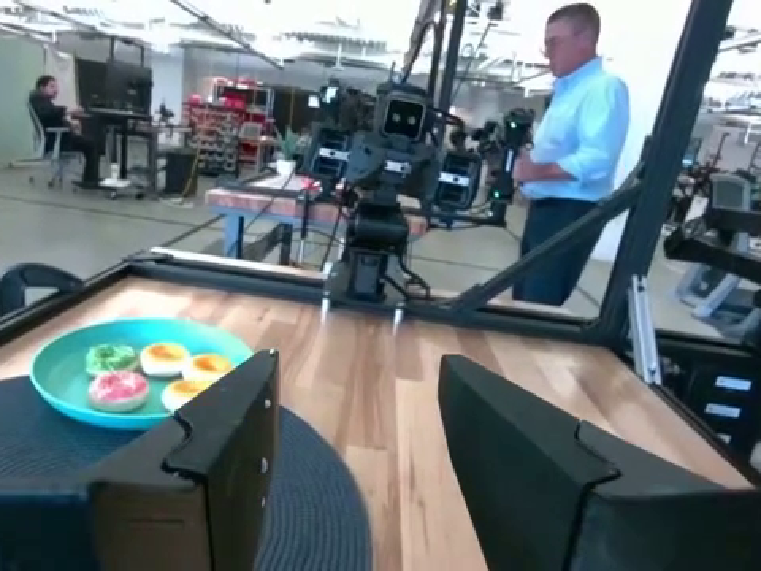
TCP to the tiny green donut at pixel 110,357 along tool axis (m) = 0.349
the cream-frosted donut at pixel 164,356 distance along gripper axis (m) = 0.366
gripper lateral delta to the cream-frosted donut at pixel 164,356 (m; use signs: + is left) = +0.172
the tiny green donut at pixel 110,357 offset from gripper (L/R) (m; positive means left) = +0.219
